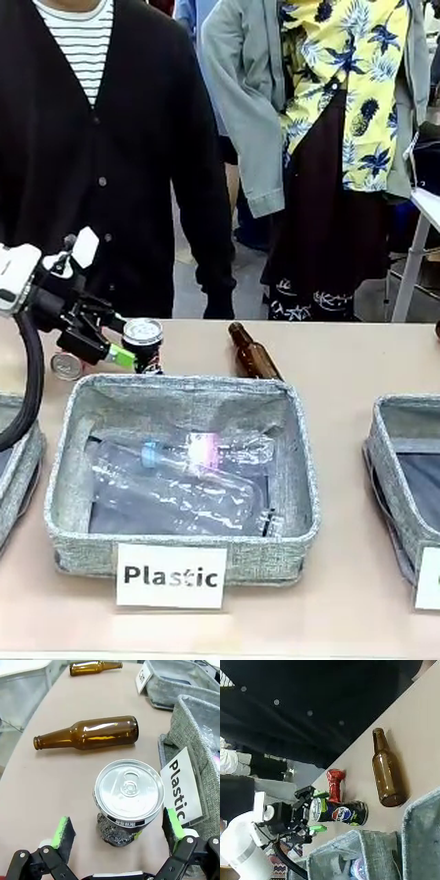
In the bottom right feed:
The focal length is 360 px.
Between the spot at pixel <353, 734> and the spot at pixel <272, 841>, the object deeper in the scene is the spot at pixel <353, 734>.
The camera depth at the shiny red can near <336, 782> is 0.990 m.
The distance from the camera to the spot at pixel <264, 769> comes out to 4.784 m.
Between the spot at pixel <424, 725> and the spot at pixel <374, 789>, the one closer to the camera is the spot at pixel <424, 725>.
In this photo, of the spot at pixel <342, 796> and the spot at pixel <258, 764>, the one closer to the camera is the spot at pixel <342, 796>.
The estimated distance from the shiny red can near <336, 782> to the spot at pixel <342, 796> is 0.047 m.
